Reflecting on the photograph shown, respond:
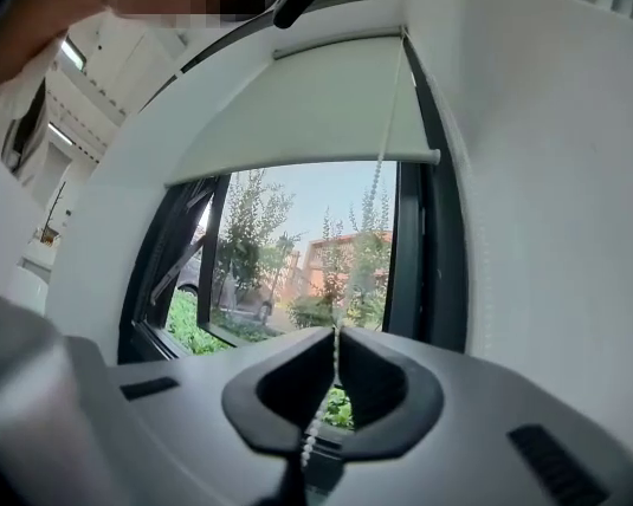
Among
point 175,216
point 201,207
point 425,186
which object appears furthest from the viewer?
point 201,207

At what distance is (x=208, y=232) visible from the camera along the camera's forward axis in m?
0.637

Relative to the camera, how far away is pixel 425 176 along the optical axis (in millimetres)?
241

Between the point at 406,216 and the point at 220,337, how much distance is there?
0.674 metres

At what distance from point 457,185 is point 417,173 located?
8.3 cm

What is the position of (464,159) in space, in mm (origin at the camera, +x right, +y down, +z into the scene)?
(191, -121, 167)

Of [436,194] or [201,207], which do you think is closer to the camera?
[436,194]

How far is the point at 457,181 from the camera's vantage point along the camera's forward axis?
19.2cm

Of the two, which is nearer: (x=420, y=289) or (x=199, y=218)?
(x=420, y=289)

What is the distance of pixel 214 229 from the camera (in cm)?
64.1

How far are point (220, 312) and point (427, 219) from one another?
0.695 metres

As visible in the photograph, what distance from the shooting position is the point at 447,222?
184 mm

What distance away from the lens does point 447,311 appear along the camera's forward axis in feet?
0.513

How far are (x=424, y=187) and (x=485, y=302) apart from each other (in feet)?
0.655

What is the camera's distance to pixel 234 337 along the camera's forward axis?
570 mm

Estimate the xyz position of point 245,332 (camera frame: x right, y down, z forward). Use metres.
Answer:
(-0.237, 0.264, 0.558)

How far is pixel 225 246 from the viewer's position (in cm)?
63.5
